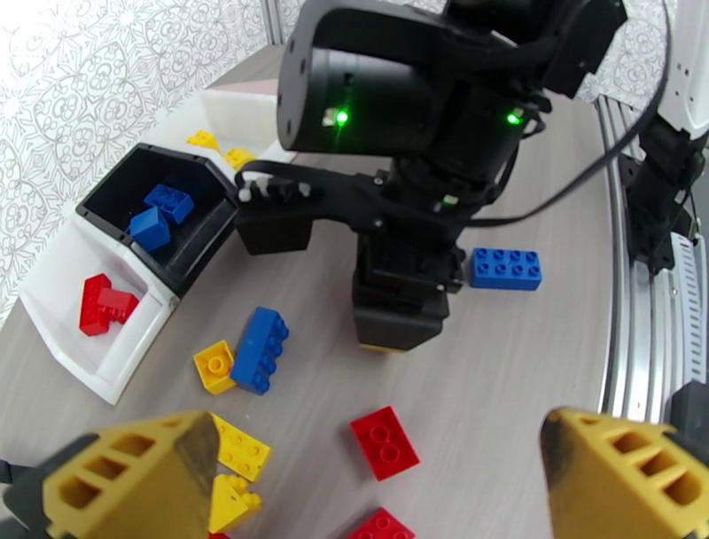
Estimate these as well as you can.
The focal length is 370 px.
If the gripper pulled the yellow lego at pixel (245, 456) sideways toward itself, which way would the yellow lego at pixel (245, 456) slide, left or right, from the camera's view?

Right.

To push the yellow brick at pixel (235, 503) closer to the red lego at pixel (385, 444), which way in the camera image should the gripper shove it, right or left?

Right.

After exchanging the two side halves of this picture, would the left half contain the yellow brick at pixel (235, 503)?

No.

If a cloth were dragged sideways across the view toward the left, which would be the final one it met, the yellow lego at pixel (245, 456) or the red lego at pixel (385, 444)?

The yellow lego.

